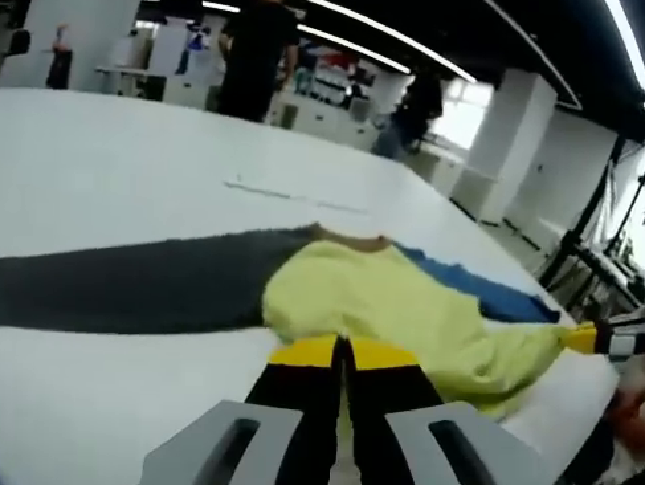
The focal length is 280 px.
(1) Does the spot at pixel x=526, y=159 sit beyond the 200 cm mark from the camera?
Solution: yes
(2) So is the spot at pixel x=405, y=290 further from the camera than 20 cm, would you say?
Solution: yes
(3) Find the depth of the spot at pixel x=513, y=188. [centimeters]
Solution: 397 cm
